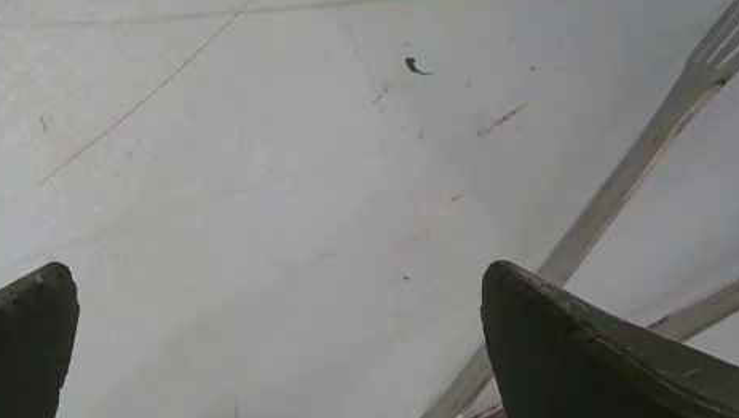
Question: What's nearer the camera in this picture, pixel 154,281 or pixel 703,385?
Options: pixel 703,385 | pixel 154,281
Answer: pixel 703,385

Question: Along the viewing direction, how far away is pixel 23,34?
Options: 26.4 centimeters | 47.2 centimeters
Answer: 26.4 centimeters

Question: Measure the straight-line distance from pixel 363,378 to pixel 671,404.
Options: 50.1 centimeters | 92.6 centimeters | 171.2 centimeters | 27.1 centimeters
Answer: 27.1 centimeters

